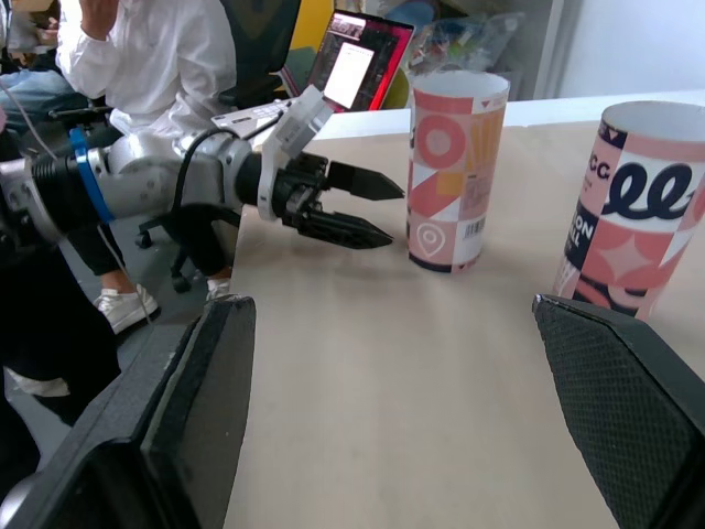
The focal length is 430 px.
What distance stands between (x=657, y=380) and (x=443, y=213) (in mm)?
284

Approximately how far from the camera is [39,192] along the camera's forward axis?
34.8cm

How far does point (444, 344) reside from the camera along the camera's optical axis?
0.32m

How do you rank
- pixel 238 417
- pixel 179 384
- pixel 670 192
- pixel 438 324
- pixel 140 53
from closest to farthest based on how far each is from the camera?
pixel 179 384
pixel 238 417
pixel 670 192
pixel 438 324
pixel 140 53

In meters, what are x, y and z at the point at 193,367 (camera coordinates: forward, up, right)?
(0.066, -0.016, -0.025)

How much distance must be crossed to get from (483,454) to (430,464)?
32 millimetres

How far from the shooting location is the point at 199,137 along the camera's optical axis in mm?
387

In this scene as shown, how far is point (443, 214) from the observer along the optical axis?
1.121 feet

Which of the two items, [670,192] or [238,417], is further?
[670,192]

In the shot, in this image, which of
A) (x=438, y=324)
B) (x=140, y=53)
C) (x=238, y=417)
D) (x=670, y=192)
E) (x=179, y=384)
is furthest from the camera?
(x=140, y=53)

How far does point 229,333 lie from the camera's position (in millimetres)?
79

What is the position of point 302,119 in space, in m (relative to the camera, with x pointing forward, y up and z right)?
(0.357, 0.121, -0.044)

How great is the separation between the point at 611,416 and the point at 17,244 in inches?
16.67

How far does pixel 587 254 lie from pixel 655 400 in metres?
0.24

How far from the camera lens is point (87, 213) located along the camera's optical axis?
14.52 inches

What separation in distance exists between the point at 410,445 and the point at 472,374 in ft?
0.23

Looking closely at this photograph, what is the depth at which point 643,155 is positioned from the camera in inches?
9.14

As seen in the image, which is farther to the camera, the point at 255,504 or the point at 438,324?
the point at 438,324

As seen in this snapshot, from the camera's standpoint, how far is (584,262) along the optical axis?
28.3 centimetres

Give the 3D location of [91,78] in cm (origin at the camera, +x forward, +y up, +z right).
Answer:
(98.3, 43.3, -60.8)

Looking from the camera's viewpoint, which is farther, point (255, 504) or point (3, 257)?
point (3, 257)

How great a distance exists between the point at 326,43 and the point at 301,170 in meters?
1.01

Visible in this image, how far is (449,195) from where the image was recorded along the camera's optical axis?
331 mm
